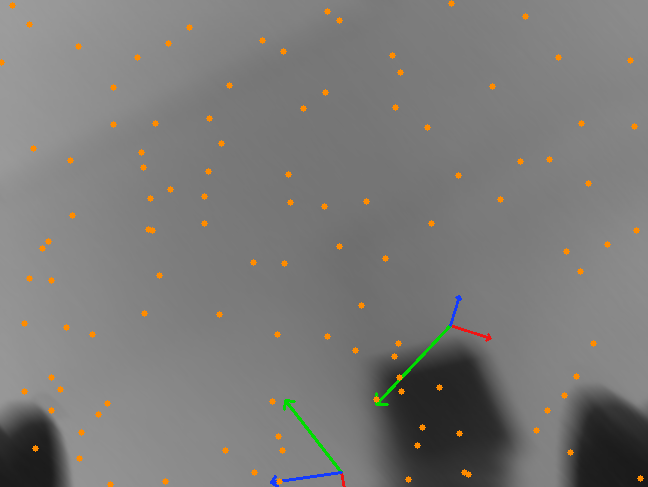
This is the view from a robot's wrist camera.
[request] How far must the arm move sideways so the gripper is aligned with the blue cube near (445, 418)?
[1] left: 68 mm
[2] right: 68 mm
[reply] 2
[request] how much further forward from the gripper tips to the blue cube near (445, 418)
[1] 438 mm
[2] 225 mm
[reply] 2
